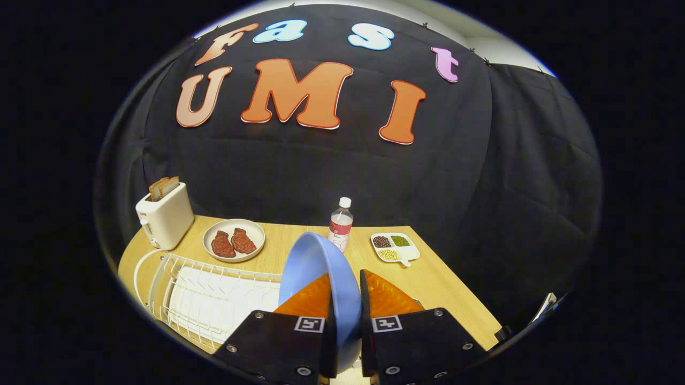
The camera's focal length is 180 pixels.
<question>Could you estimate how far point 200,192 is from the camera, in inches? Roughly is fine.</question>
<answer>It's 21 in away.</answer>
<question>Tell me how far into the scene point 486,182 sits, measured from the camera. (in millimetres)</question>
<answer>The depth is 652 mm.</answer>
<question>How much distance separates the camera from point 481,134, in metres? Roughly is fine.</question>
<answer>0.60 m from the camera.</answer>
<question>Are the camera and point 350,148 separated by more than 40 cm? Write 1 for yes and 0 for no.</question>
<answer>1</answer>
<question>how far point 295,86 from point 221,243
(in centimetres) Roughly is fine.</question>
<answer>Close to 59 cm.</answer>
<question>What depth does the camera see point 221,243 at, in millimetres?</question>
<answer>Close to 375 mm.</answer>
